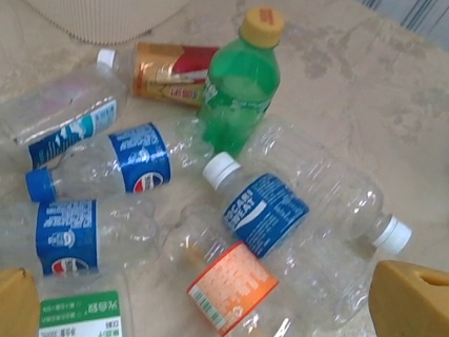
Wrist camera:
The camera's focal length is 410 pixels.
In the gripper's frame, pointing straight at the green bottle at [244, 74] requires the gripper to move down.
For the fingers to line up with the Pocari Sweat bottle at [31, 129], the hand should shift 14.1 centimeters left.
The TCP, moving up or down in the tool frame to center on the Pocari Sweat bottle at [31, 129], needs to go 7.6 centimeters down.
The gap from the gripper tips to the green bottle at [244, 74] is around 25.4 centimeters.
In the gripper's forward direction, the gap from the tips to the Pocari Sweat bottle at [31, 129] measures 23.8 centimeters.
